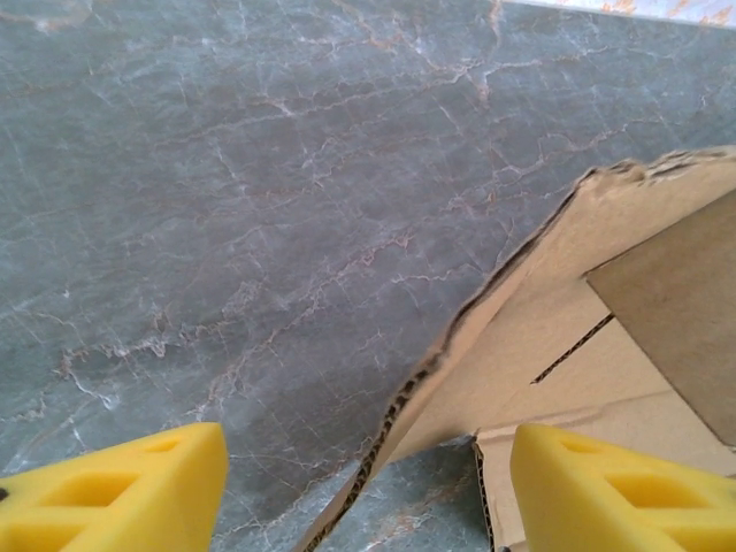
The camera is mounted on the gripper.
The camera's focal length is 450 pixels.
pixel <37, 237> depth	18.1 centimeters.
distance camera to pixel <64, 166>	19.4 centimeters.
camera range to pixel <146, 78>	22.1 centimeters.
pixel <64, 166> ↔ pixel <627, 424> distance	29.4 centimeters.
